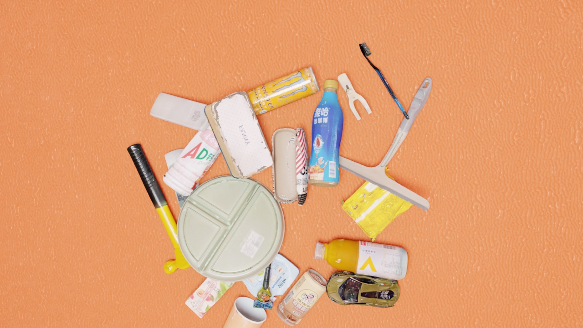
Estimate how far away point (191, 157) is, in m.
0.859
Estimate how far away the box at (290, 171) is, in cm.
87.6
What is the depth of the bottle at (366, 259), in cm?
87.2
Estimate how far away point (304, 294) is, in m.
0.872
